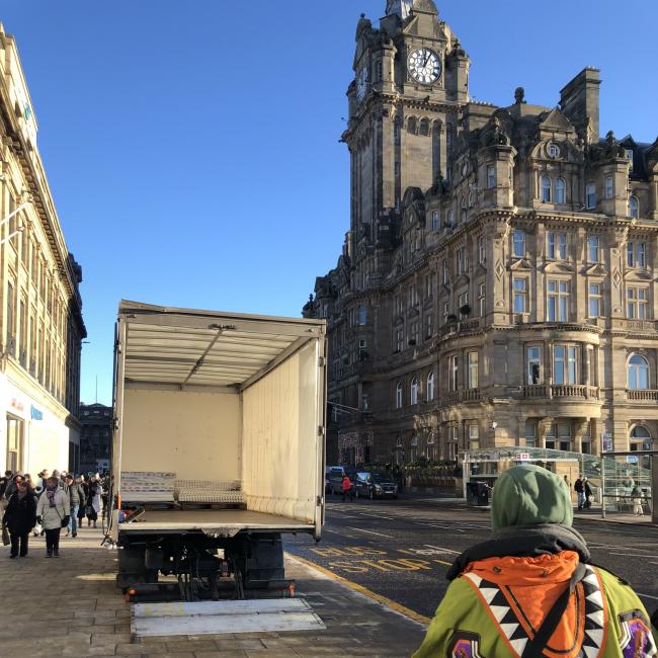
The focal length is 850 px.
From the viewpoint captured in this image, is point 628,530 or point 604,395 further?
point 604,395

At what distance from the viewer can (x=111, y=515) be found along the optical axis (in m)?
11.0

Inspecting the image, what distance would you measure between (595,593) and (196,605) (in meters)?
8.19

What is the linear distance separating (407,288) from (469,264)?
13896 millimetres

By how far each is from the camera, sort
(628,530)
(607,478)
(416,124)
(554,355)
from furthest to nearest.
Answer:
(416,124), (554,355), (607,478), (628,530)

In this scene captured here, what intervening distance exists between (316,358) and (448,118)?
6799cm

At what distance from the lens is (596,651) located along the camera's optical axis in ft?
8.99

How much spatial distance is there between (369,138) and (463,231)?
78.3 feet

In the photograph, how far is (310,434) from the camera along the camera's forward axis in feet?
38.3

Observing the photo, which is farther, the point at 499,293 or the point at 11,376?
the point at 499,293

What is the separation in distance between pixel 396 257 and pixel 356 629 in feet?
209

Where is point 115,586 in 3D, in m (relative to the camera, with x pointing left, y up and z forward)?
(3.20, -3.87, 12.80)

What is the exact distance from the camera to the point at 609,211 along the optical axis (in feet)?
176

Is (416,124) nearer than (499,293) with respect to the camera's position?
No

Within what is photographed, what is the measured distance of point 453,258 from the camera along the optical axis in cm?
5816

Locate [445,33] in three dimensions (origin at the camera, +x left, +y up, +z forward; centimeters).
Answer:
(-1071, 2703, 7800)

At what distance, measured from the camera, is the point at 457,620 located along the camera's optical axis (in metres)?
2.81

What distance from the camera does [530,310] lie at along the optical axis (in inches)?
2063

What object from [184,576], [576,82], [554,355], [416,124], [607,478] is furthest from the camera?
[416,124]

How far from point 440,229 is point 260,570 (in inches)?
2001

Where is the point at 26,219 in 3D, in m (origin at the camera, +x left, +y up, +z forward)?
(13.12, 4.77, 36.97)

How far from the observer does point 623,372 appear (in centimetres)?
5312

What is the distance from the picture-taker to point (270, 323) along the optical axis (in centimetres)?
1188
